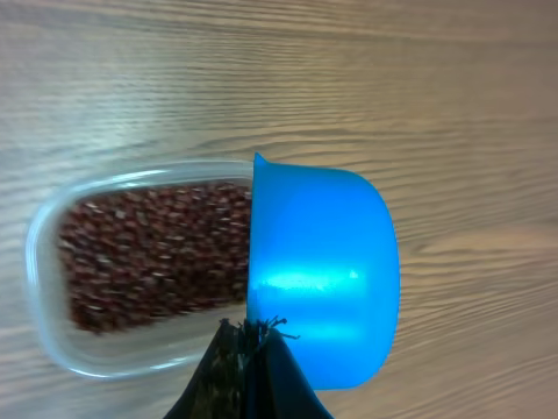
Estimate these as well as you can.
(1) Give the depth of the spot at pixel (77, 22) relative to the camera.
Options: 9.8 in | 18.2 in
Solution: 9.8 in
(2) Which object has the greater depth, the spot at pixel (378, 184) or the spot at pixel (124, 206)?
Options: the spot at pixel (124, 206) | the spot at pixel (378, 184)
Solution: the spot at pixel (378, 184)
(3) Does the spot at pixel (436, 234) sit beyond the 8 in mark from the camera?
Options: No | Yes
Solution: Yes
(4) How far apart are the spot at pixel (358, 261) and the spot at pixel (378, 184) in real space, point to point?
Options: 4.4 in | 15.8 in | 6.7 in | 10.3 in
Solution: 10.3 in
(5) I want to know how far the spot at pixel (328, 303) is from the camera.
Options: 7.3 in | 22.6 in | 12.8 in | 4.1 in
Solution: 4.1 in
